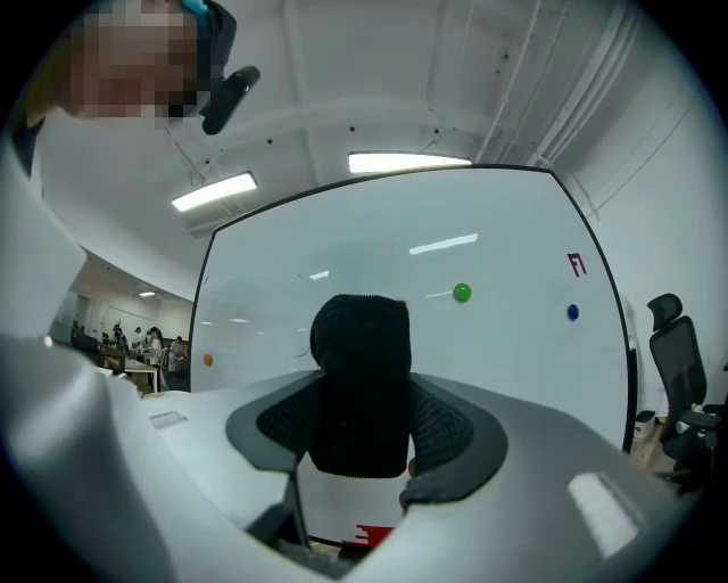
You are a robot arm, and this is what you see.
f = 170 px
farther-by point 433,308 vs the black felt block at 362,342: 18.9 centimetres
extra depth of point 287,178 over point 373,136: 49.9 centimetres
point 317,404 camera range: 8.4 centimetres
foreground pick, point 352,188 vs point 282,295: point 282,295
depth reading for point 407,155: 134.0 centimetres
